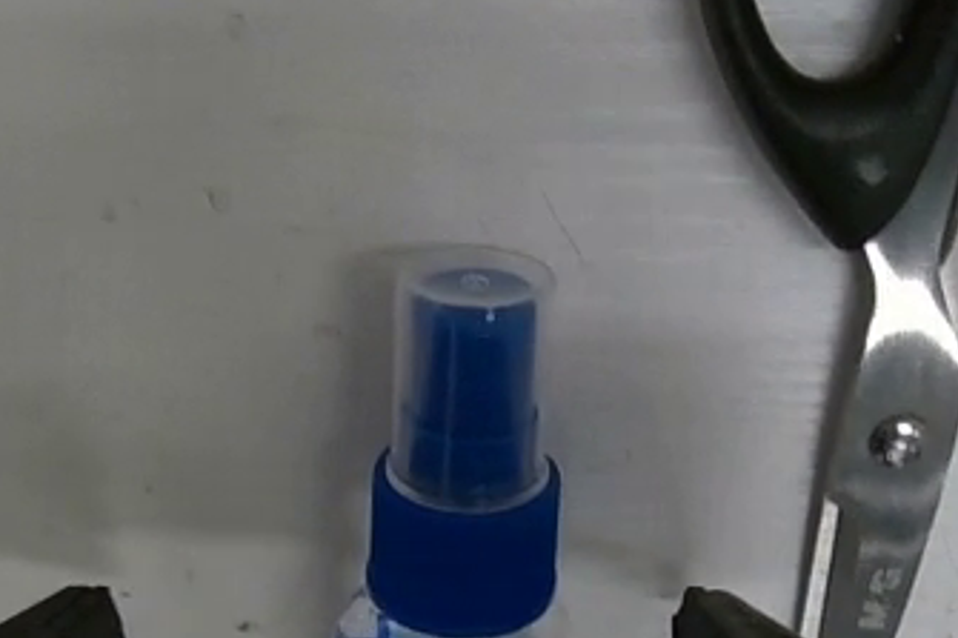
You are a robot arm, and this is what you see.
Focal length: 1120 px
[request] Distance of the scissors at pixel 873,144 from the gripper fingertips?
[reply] about 80 mm
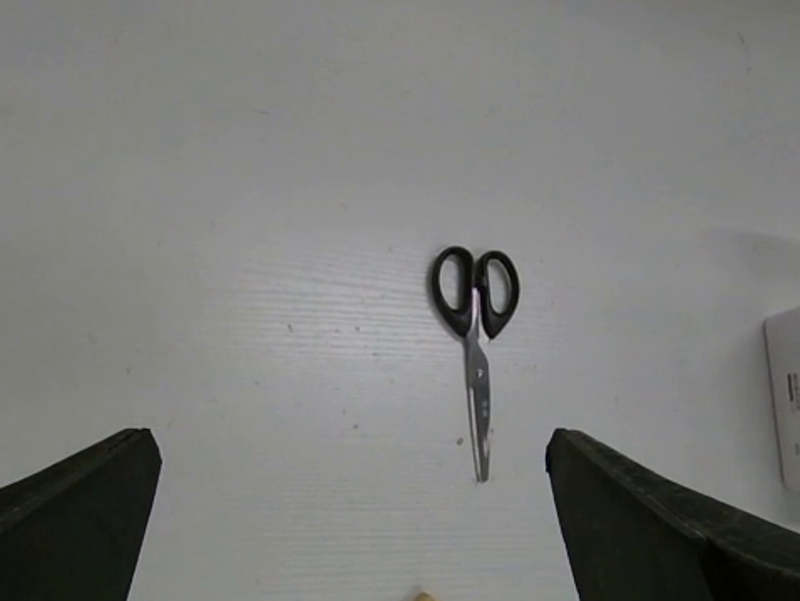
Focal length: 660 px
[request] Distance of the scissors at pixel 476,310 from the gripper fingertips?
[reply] about 308 mm
